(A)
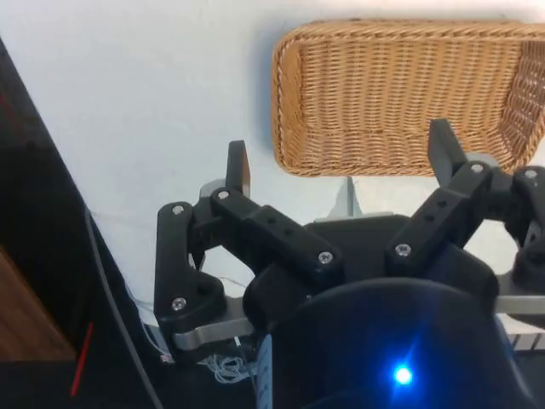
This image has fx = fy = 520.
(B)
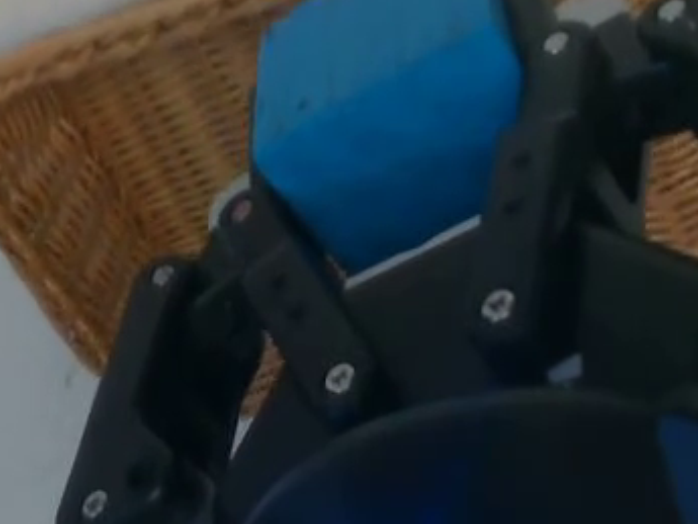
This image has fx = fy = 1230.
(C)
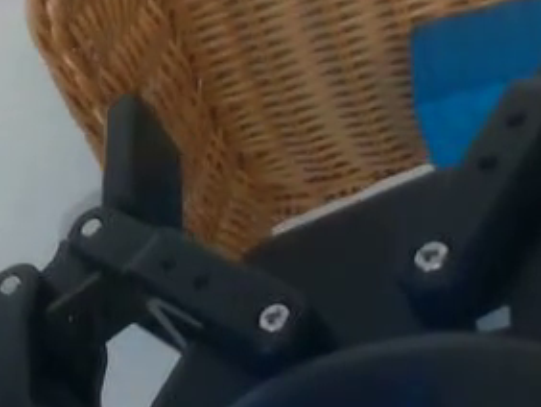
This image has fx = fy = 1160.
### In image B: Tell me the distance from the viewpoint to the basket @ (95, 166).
approx. 0.492 m

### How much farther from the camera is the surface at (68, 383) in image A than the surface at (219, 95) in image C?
0.669 m

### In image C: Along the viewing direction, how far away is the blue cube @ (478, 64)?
approx. 0.404 m

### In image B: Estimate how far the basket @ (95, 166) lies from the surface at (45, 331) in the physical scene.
approx. 0.115 m

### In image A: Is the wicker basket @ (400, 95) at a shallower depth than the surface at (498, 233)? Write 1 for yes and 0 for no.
1

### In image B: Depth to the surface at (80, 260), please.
approx. 0.486 m

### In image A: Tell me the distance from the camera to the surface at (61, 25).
approx. 0.557 m

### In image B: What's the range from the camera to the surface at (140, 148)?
approx. 0.488 m

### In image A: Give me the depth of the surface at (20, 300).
approx. 0.996 m

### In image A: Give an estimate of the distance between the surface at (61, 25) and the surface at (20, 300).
approx. 0.627 m

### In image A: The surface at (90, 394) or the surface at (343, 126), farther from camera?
the surface at (90, 394)

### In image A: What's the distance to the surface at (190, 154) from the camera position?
approx. 0.678 m

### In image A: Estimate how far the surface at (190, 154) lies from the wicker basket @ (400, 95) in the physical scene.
approx. 0.274 m

